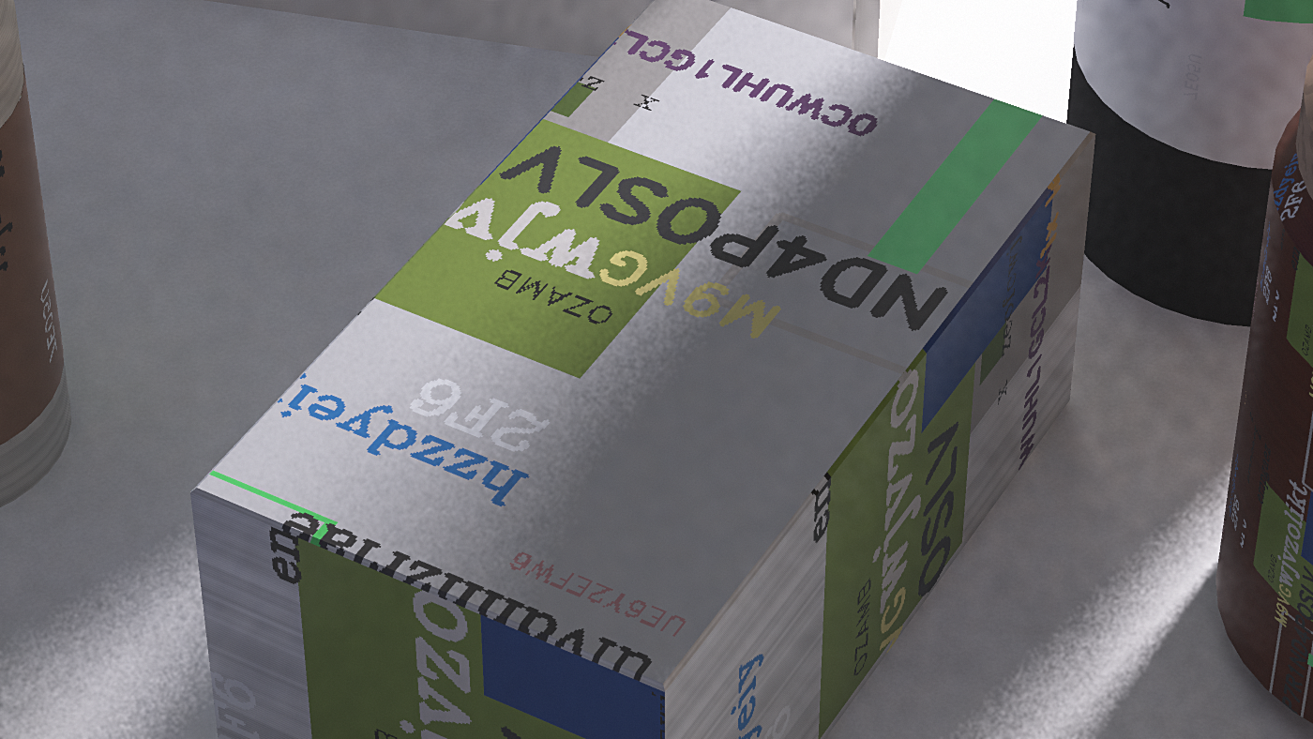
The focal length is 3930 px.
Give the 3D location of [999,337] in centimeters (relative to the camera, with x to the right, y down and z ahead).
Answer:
(6.1, -0.6, 69.6)

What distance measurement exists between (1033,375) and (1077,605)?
0.044 metres

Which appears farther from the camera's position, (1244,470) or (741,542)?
(1244,470)

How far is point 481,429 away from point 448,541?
0.027m

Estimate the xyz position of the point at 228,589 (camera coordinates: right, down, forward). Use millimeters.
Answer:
(-71, 36, 650)

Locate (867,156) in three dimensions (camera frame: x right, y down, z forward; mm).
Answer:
(38, -38, 700)

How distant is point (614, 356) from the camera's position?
66.1 cm

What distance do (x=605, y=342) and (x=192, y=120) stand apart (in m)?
0.180

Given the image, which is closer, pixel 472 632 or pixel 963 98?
pixel 472 632

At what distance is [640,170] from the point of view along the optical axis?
0.697m

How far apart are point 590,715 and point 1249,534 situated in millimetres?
129

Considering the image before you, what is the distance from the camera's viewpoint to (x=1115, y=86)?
29.48 inches

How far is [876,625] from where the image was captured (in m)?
0.690

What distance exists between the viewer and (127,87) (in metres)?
0.822

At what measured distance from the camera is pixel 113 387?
2.474 ft

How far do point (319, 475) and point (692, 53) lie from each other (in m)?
0.127

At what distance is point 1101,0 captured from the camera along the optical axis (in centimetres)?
74.3

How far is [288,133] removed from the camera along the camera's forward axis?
0.811 m

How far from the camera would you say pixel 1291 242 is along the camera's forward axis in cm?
63.2

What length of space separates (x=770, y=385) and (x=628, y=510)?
3.8 cm

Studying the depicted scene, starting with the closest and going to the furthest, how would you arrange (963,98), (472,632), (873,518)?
(472,632)
(873,518)
(963,98)

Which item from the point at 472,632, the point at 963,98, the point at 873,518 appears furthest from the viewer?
the point at 963,98
